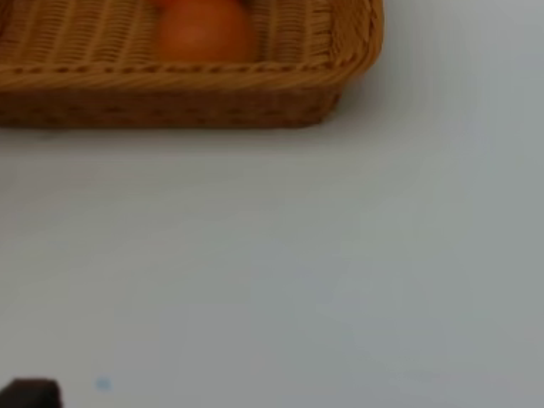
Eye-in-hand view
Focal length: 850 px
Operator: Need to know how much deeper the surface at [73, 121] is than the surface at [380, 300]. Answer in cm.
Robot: 10 cm
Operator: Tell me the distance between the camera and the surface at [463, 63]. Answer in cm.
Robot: 59 cm
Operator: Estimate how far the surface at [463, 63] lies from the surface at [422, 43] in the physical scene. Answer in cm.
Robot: 4 cm
